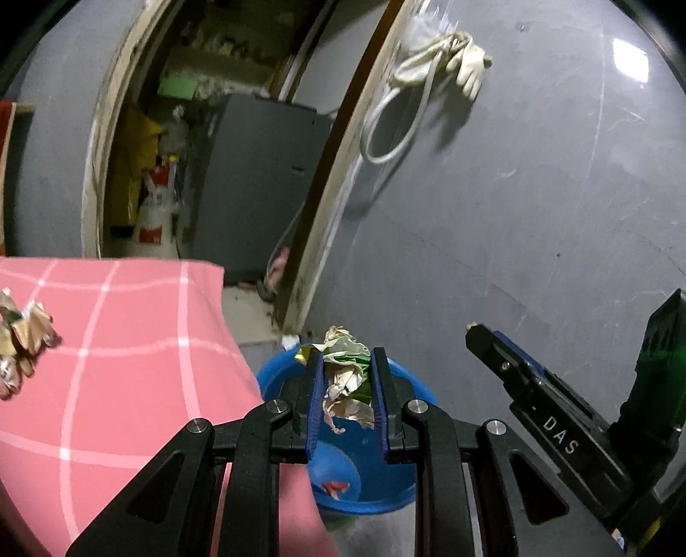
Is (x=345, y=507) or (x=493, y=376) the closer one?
(x=345, y=507)

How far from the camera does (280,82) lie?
1362 millimetres

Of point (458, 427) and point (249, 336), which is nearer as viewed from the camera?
point (458, 427)

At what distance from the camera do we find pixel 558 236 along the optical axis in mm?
423

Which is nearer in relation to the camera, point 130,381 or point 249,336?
point 130,381

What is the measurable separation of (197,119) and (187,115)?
0.10 metres

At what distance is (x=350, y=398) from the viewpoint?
0.11 meters

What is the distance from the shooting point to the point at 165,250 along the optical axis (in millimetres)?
1220

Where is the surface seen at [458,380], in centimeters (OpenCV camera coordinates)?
(30.1, 24.1, 61.9)

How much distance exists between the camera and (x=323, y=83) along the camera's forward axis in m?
1.12

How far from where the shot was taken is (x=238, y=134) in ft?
2.60

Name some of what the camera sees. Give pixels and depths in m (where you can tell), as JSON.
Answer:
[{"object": "pink checked tablecloth", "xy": [127, 342], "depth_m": 0.170}, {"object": "grey wall", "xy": [515, 192], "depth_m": 0.493}, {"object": "blue bucket", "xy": [394, 482]}]

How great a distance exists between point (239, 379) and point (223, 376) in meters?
0.01

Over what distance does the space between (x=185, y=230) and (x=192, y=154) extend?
400mm

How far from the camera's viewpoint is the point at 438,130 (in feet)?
2.08

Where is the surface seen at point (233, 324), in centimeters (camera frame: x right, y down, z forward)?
(-44.4, 14.5, 98.2)

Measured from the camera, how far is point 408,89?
24.60 inches

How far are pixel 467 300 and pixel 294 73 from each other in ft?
5.90
